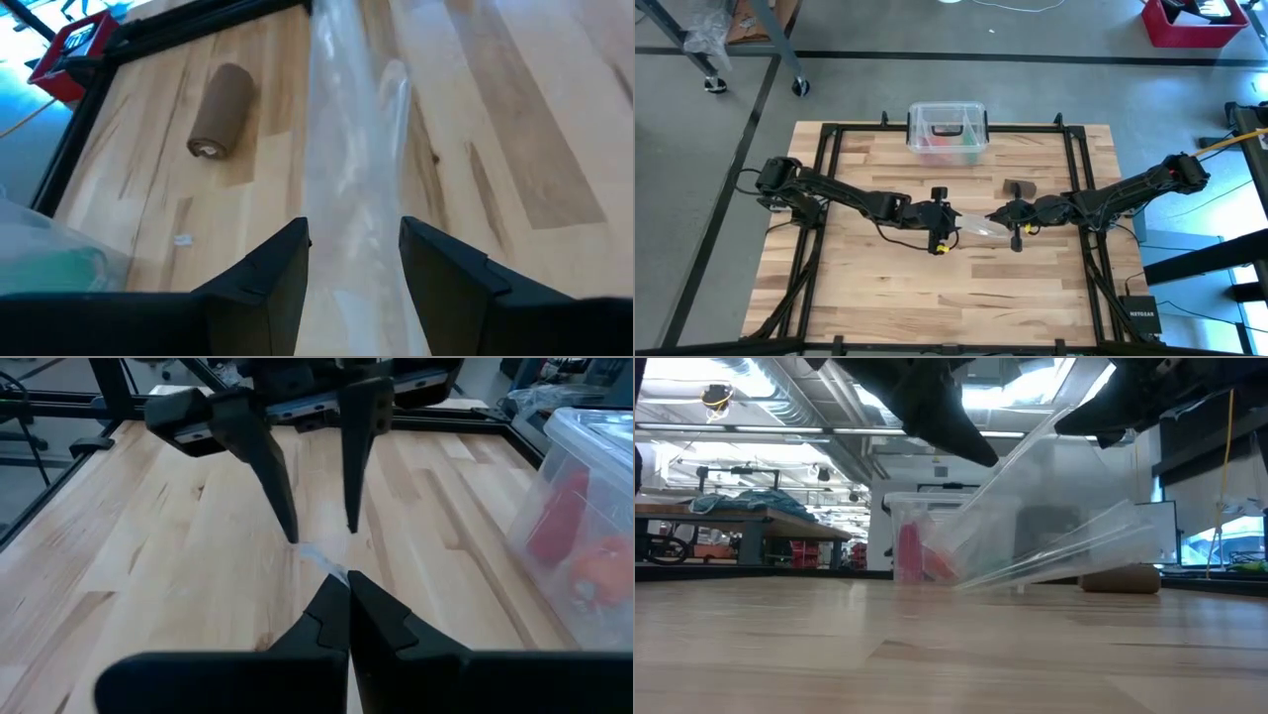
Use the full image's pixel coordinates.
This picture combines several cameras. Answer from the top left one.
When the bag at <352, 148> and the surface at <417, 230> are compared by camera distance, the farther is the bag at <352, 148>.
The estimated distance from the bag at <352, 148> to the small brown roll at <219, 122> is 0.5 ft.
From the viewpoint of this photo, the small brown roll at <219, 122> is 1.1 ft away.
Comparing how far the surface at <17, 149> and the surface at <30, 37> are from the camera, the farther is the surface at <30, 37>.
